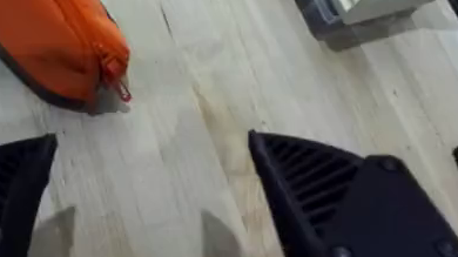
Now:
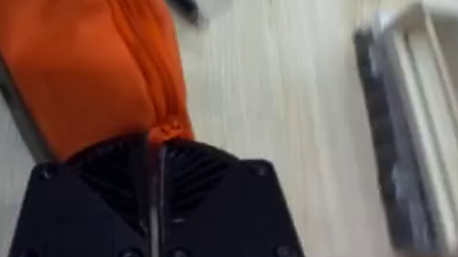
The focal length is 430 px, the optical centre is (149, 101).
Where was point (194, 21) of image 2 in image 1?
out of view
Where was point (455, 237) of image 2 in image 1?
[347, 4]
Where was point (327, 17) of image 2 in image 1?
out of view
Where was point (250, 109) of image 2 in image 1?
out of view
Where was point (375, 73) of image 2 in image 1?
out of view
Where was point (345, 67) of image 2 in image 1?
out of view
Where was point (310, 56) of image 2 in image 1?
out of view
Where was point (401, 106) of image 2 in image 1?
out of view
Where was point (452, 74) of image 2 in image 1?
out of view
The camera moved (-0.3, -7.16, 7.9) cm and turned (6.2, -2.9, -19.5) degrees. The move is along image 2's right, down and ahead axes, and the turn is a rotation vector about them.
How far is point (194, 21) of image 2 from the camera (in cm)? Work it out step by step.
Match in image 1: out of view, so can't triangulate
Depth ≈ 36.3 cm
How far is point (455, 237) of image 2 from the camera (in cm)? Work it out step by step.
Match in image 1: (347, 4)
Lens distortion: small
Without the rotation = (347, 4) rotated by (-6.2, 2.9, 19.5) degrees = (385, 125)
Shift in y = 125 - 237 = -112 px
Pixels from centre = 125 - 101 = 24 px
Depth = (focal length * move down - pixels from centre * move ahead) / shift = (430 * (-7.16) - 24 * 7.9) / (-112) = (-3078.8 - 189.6) / (-112) = -3268.4 / (-112) = 29.2 cm
